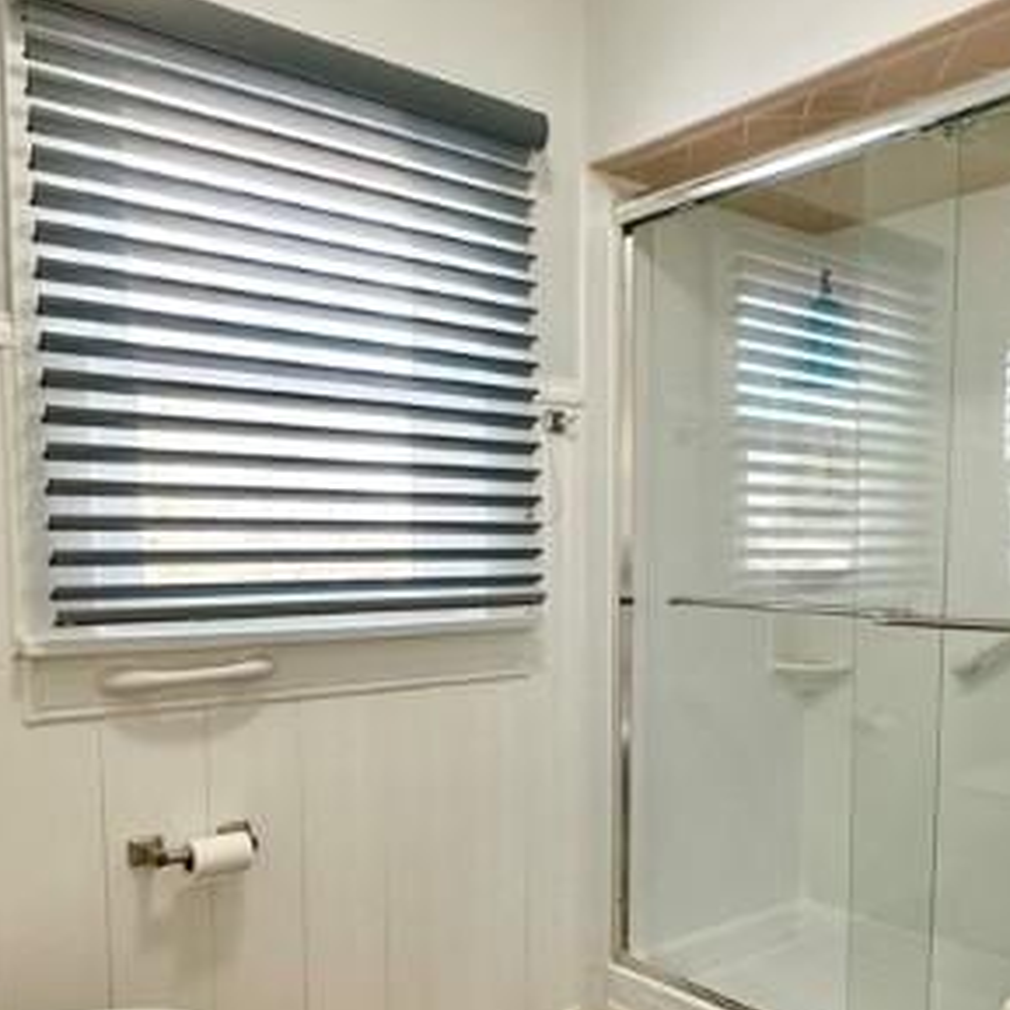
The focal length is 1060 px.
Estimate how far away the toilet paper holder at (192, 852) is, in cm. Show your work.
Edge pixels: (128, 864), (260, 841)
Physical span ≈ 22.8 cm
Span in the image = √((260 - 128)² + (864 - 841)²) = 134 px
Depth = focal length × physical span / span in the image = 1060 × 22.8 / 134 = 180.4 cm
